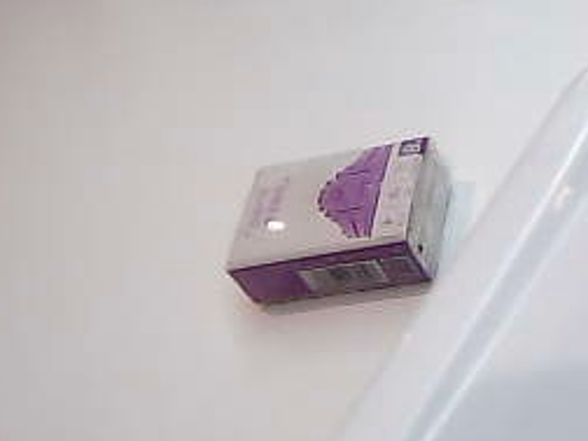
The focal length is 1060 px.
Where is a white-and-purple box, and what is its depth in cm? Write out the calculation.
Pixel: (348, 220)
Edge pixels: (234, 236), (447, 206)
Size in the image = √((447 - 234)² + (236 - 206)²) = 215 px
Physical size ≈ 8.1 cm
Distance = focal length × physical size / size in the image = 1060 × 8.1 / 215 = 39.9 cm
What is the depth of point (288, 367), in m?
0.383
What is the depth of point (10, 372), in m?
0.448
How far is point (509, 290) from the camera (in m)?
0.348
